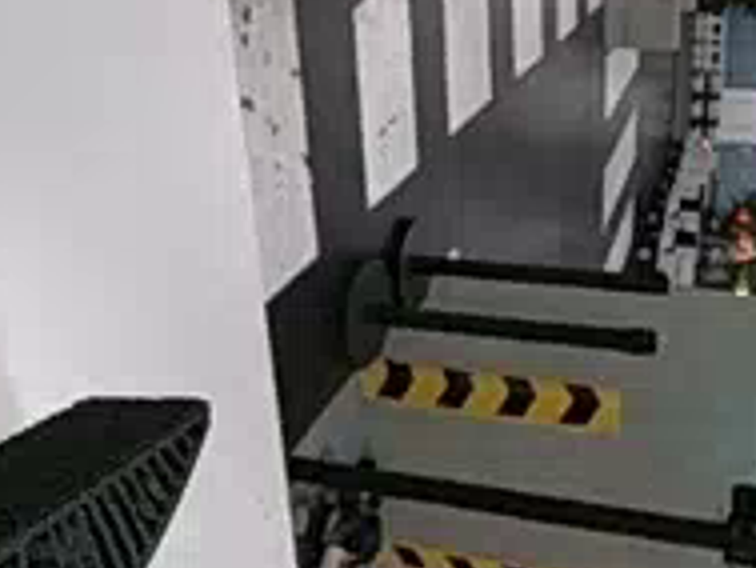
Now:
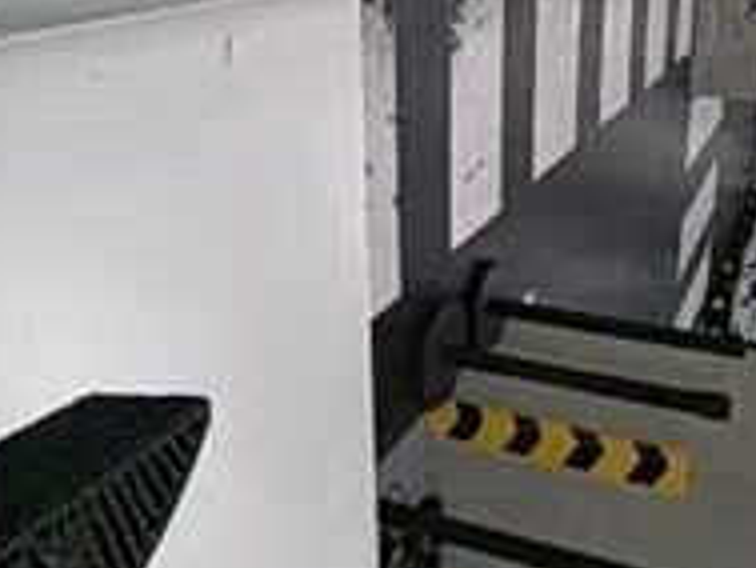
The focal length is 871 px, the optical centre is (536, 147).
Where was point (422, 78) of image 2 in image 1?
[324, 34]
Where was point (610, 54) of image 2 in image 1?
[520, 6]
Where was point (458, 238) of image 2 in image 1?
[374, 197]
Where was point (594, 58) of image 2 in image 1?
[504, 10]
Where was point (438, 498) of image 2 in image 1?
[372, 458]
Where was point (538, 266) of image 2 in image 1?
[460, 221]
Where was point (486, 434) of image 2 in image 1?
[417, 389]
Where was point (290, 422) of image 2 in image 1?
[172, 341]
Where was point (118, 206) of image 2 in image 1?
out of view
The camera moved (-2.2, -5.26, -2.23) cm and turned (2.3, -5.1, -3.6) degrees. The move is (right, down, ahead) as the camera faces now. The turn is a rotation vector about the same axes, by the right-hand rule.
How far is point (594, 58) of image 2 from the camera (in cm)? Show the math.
In image 1: (504, 10)
Lens distortion: small
With the camera's turn undone = (504, 10) rotated by (-2.3, 5.1, 3.6) degrees = (589, 46)
Parallax in y = 46 - 58 = -12 px
Pixels from centre = 46 - 147 = -101 px
Depth = (focal length · move down - pixels from centre · move ahead) / parallax = (871 · (-5.26) - (-101) · (-2.23)) / (-12) = (-4581.46 - 225.23) / (-12) = -4806.69 / (-12) = 400.6 cm
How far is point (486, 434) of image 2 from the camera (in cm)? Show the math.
In image 1: (417, 389)
Lens distortion: small
With the camera's turn undone = (417, 389) rotated by (-2.3, 5.1, 3.6) degrees = (478, 419)
Parallax in y = 419 - 434 = -15 px
Pixels from centre = 419 - 147 = 272 px
Depth = (focal length · move down - pixels from centre · move ahead) / parallax = (871 · (-5.26) - 272 · (-2.23)) / (-15) = (-4581.46 - (-606.56)) / (-15) = -3974.9 / (-15) = 265.0 cm
